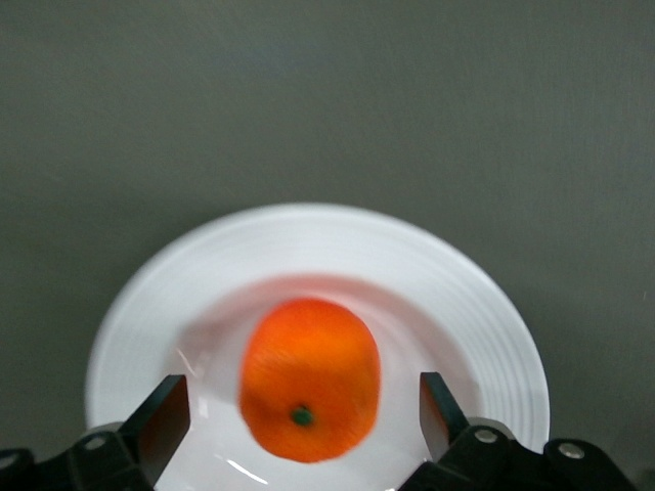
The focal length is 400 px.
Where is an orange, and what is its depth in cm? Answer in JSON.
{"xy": [310, 368], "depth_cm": 15.4}
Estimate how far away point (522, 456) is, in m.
0.103
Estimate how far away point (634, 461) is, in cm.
22.5
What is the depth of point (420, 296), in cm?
18.5
